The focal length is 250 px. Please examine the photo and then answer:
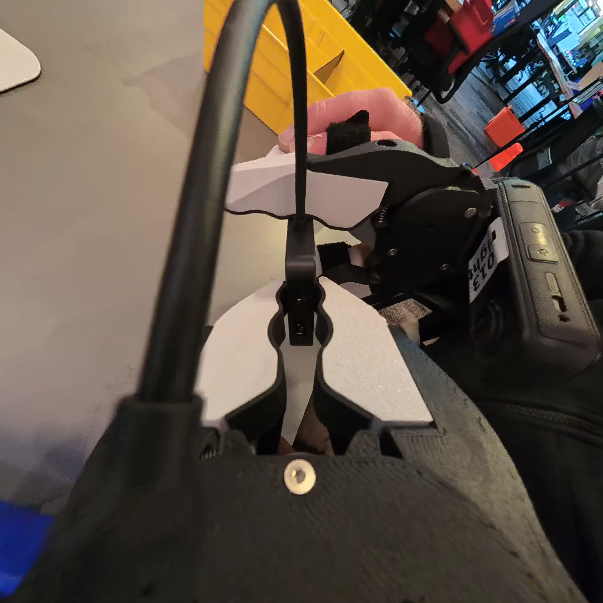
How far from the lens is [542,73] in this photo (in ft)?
12.77

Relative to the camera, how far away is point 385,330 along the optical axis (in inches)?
3.57

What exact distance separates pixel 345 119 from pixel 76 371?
0.860 ft

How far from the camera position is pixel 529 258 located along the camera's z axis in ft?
0.35

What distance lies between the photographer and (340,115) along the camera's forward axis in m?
0.14

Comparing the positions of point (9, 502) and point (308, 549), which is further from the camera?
point (9, 502)

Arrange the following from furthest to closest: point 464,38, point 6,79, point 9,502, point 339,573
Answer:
point 464,38
point 6,79
point 9,502
point 339,573

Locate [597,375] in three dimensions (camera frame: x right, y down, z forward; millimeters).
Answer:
(246, 61, 210)

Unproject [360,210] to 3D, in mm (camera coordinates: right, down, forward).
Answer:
(30, -47, 130)

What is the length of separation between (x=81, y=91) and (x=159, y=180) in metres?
0.12

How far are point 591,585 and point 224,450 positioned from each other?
0.27m

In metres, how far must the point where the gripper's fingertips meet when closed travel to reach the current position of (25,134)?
0.31

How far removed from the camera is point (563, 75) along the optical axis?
3165 millimetres

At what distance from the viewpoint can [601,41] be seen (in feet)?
12.83

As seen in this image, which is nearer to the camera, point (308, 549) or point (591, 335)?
point (308, 549)

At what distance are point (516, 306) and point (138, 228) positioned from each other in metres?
0.30

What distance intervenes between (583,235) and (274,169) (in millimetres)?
398

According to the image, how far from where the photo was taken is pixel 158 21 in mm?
359

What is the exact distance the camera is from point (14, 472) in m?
0.17

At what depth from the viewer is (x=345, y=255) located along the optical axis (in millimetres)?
188

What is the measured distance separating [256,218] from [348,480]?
1.051 ft

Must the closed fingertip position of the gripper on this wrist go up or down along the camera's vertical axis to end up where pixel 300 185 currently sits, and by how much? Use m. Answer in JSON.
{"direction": "up", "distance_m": 0.040}

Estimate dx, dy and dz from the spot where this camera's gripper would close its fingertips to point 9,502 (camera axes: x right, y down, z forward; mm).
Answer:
(-187, 139, 19)

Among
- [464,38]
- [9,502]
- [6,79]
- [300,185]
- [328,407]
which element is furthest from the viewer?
[464,38]

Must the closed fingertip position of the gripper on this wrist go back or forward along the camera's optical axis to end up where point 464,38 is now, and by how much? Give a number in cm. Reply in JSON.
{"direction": "forward", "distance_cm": 136.6}

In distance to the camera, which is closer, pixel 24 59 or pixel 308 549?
pixel 308 549

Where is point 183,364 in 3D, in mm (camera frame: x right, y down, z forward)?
(-21, 11, 45)
